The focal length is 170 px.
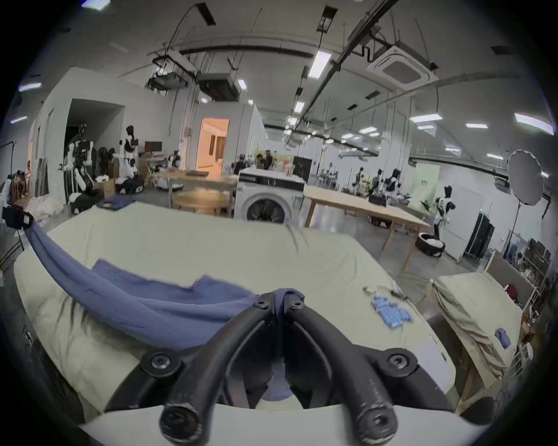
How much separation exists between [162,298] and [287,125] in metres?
9.067

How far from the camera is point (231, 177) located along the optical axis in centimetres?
170.7

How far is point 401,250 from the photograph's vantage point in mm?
2541

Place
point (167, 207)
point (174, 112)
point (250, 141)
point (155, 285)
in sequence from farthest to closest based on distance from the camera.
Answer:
point (250, 141) → point (174, 112) → point (167, 207) → point (155, 285)

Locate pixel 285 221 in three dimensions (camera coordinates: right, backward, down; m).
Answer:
(0.064, -1.538, -0.011)

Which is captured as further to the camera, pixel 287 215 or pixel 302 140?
pixel 302 140

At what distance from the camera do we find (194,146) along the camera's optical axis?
545.7 centimetres

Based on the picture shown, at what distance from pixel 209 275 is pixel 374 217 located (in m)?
4.158

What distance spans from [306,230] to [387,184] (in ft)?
12.267

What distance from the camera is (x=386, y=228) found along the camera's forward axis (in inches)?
144.52

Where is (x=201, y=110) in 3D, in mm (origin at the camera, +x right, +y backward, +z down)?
(-2961, -4949, -4321)

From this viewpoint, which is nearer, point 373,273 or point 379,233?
point 373,273

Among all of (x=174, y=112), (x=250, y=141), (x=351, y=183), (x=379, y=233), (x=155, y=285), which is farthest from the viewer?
(x=351, y=183)

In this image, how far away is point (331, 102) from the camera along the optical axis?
7.168m

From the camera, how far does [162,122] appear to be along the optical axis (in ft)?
13.527

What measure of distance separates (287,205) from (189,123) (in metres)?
6.048

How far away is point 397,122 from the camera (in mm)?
4547

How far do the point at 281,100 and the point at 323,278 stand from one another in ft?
30.250

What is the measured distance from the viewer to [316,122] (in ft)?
24.256

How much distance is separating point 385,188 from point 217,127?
255.30 inches

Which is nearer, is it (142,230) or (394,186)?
(142,230)

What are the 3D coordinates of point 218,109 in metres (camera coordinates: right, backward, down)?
(-2.286, -5.018, -4.303)

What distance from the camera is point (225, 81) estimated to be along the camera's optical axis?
3.592 meters
